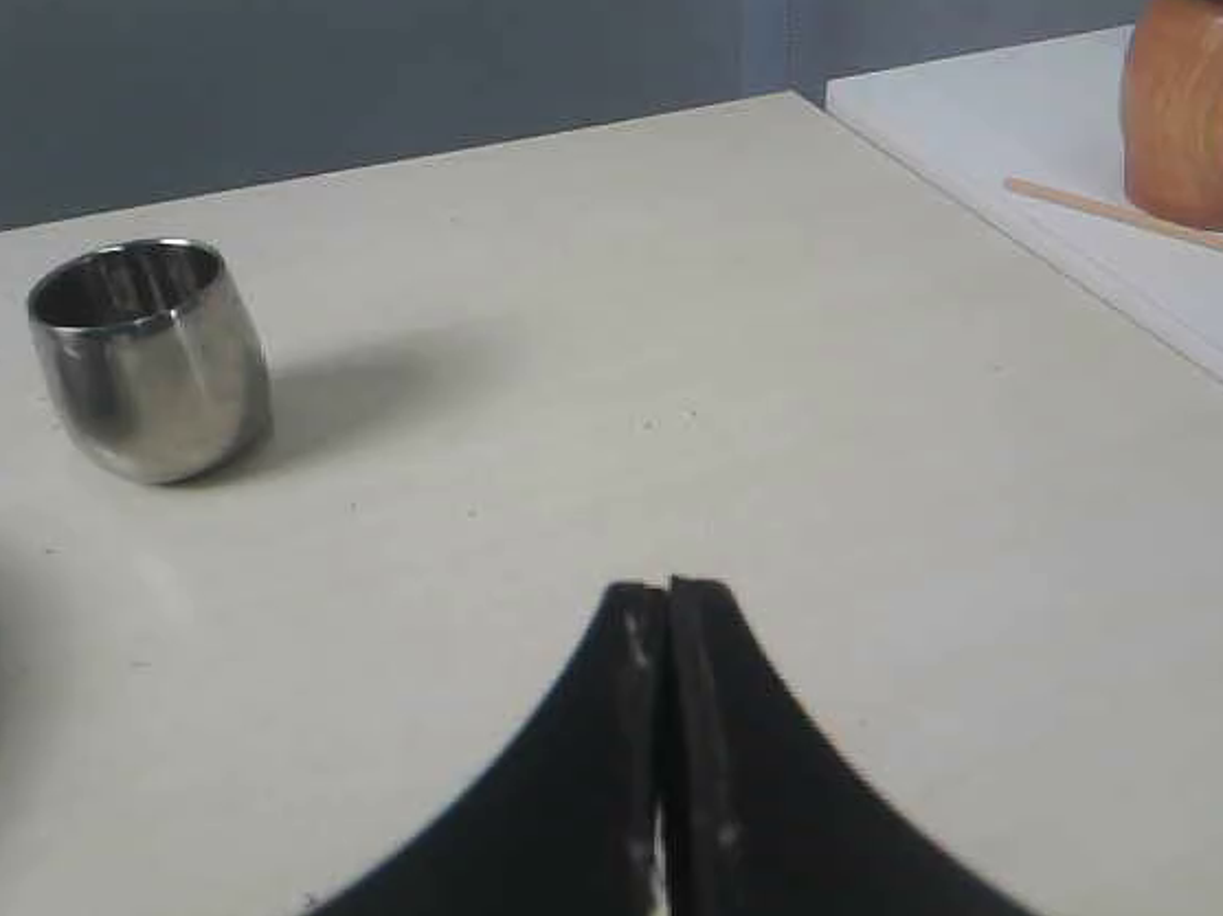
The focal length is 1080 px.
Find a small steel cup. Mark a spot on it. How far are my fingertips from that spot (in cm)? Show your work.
Where the fingertips would meet: at (670, 657), depth ≈ 12.0 cm
Small steel cup: at (152, 361), depth ≈ 38.2 cm
Ahead = object depth − fingertip depth = 38.2 − 12.0 = 26.2 cm
Right of the fingertips ≈ -18.3 cm
Down from the fingertips ≈ -3.5 cm
Total distance = √(ahead² + right² + down²) = √(26.2² + (-18.3)² + (-3.5)²) = 32.1 cm
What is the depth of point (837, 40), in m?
0.89
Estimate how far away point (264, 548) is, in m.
0.39
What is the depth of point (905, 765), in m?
0.30
